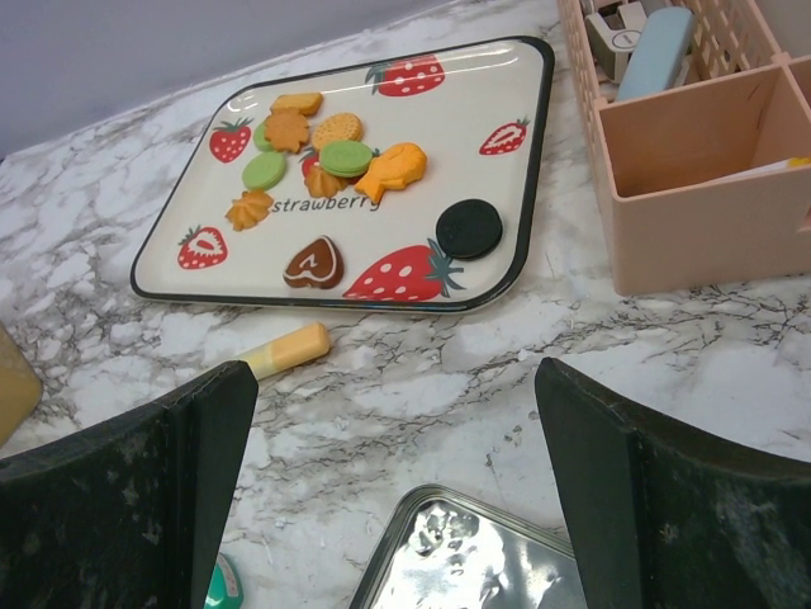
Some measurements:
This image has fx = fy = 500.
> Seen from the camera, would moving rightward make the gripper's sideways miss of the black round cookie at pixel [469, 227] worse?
No.
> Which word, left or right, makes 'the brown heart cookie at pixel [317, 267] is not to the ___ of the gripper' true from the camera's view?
Right.
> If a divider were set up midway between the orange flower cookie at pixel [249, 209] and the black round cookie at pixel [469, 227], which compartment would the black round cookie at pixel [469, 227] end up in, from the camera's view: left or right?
Right.
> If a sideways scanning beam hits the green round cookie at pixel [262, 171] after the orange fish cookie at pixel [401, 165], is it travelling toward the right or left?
Left.
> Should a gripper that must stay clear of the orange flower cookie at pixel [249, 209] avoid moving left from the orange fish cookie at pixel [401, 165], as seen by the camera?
Yes.
